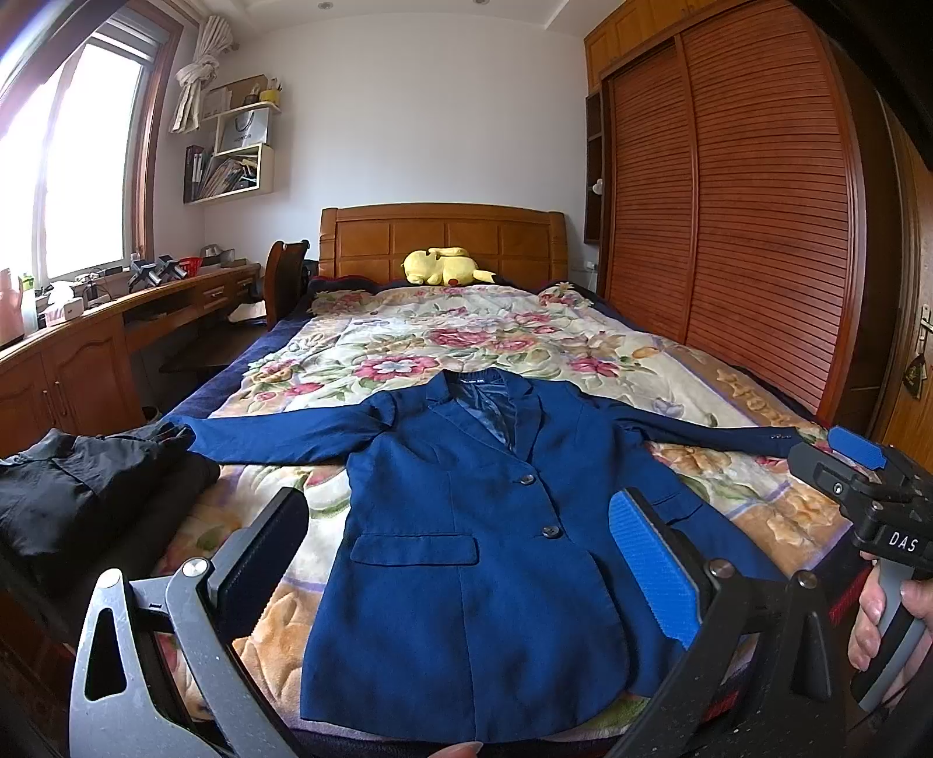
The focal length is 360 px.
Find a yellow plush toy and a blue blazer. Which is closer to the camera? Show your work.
Yellow plush toy: at (442, 266), depth ≈ 170.1 cm
Blue blazer: at (466, 553), depth ≈ 33.0 cm
Compare the depths: 33.0 < 170.1
Answer: blue blazer
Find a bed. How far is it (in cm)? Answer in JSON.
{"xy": [728, 409], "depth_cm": 62.3}
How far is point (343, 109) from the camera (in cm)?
153.3
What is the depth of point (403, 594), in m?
0.279
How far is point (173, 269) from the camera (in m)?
1.220
